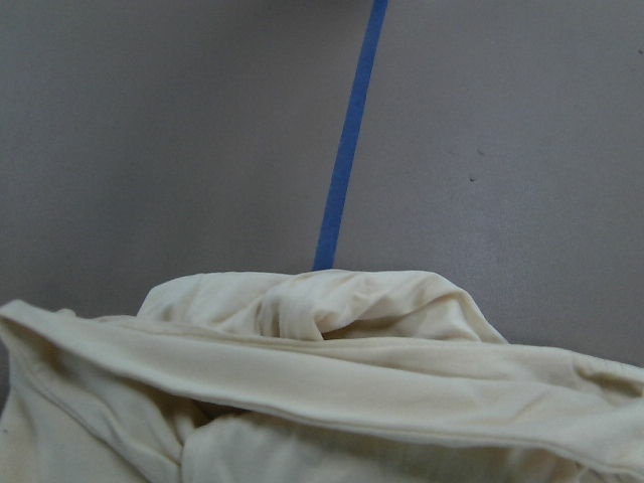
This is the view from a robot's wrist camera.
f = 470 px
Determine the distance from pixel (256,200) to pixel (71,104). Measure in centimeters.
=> 13.2 centimeters.
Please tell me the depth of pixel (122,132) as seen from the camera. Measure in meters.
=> 0.272 meters.
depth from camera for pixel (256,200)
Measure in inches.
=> 10.0 inches.
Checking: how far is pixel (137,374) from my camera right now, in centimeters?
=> 17.2 centimeters.
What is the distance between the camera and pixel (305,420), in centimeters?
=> 17.2 centimeters.
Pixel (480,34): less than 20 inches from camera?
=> Yes.
